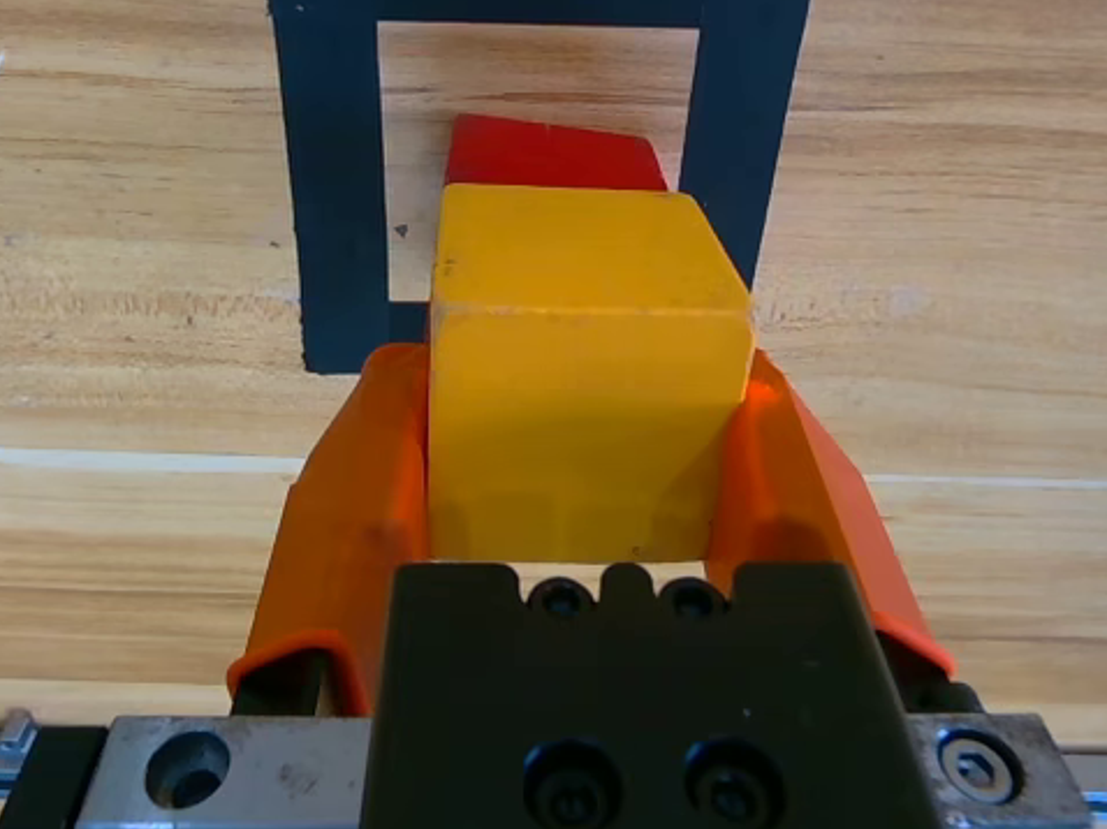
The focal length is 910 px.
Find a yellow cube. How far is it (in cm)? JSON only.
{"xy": [594, 332], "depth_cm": 11.4}
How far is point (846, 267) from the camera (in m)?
0.202
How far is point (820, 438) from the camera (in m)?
0.115
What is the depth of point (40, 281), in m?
0.204
